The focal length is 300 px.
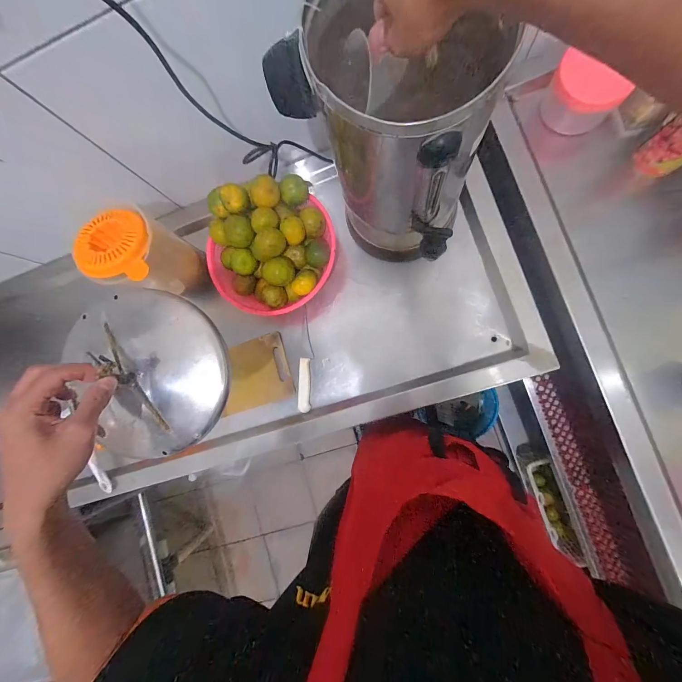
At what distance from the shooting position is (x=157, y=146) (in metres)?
0.632

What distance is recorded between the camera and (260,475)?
5.080 feet

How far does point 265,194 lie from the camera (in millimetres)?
556

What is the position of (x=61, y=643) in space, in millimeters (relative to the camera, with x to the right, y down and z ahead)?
(-824, 892, 878)

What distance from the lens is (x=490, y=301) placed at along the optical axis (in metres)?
0.613

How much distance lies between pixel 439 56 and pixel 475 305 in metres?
0.426

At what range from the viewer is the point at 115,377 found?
328 mm

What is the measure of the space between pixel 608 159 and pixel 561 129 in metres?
0.116

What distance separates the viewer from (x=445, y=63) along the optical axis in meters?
0.312

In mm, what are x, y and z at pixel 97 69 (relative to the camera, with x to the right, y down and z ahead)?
(-398, -445, 488)

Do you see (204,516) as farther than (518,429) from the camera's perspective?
Yes

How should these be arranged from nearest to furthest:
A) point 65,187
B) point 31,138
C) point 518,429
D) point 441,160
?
point 441,160, point 31,138, point 65,187, point 518,429

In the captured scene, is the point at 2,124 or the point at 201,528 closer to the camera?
the point at 2,124

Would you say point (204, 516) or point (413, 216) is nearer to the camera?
point (413, 216)

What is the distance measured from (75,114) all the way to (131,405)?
19.92 inches

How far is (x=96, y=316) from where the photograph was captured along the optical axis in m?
0.371

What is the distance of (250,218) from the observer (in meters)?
0.562

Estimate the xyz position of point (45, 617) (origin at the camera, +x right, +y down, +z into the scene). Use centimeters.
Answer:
(-82.3, 77.2, 83.1)

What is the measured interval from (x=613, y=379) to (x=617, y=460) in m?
0.157

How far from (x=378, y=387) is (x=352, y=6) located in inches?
22.80

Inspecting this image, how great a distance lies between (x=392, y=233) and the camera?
20.85 inches

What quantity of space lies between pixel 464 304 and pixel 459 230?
0.500 feet

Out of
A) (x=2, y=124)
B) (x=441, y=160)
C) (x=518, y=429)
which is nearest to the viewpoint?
(x=441, y=160)
